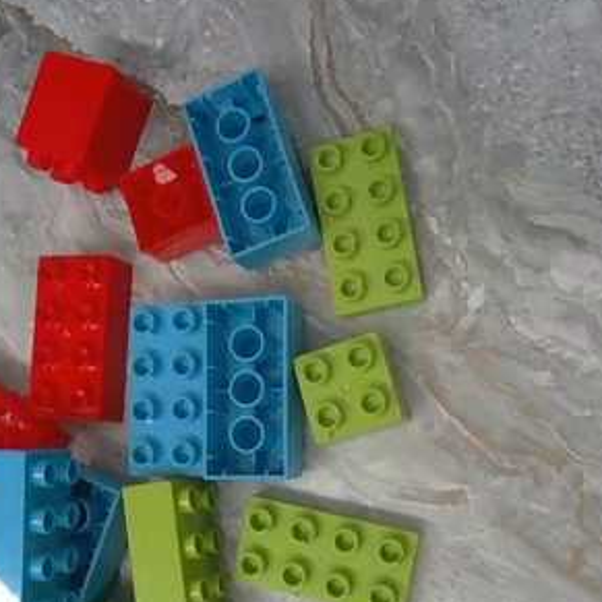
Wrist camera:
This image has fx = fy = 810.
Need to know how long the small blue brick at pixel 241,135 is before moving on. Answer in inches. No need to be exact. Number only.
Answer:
3
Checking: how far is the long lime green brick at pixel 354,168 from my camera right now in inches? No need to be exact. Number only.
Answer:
11
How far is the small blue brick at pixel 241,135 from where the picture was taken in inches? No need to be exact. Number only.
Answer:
11
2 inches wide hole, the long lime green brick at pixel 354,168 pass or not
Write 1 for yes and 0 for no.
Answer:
1
